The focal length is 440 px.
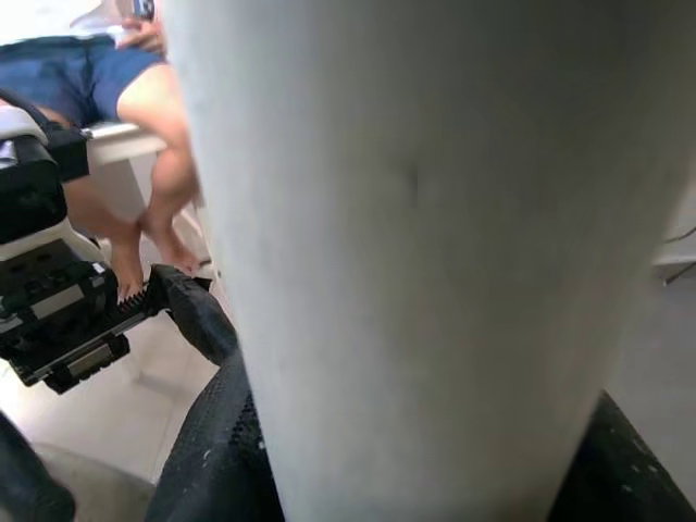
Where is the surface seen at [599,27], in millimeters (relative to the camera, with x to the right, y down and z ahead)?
(28, -25, 48)

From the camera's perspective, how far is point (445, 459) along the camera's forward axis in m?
0.064

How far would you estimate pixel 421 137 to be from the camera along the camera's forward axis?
0.049 m

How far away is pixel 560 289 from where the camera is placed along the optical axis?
0.180 ft

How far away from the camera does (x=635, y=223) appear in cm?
5.5

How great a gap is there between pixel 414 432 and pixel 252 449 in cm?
2.4

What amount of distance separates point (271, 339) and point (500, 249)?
33 millimetres

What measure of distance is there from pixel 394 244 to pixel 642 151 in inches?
1.21

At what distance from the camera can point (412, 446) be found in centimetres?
6.3

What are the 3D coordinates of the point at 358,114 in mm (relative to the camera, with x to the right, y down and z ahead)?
(1, -16, 50)

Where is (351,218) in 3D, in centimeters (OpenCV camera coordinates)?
(0.0, -0.4, 5.2)

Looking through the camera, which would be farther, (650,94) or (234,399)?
(234,399)

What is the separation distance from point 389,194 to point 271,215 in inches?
0.60

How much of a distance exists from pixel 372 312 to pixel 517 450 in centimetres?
3.3

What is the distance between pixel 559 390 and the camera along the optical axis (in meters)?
0.063

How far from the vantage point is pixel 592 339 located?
0.200ft

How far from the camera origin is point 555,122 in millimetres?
48

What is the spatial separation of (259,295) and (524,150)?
0.124 ft

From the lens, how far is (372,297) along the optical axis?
0.054 meters
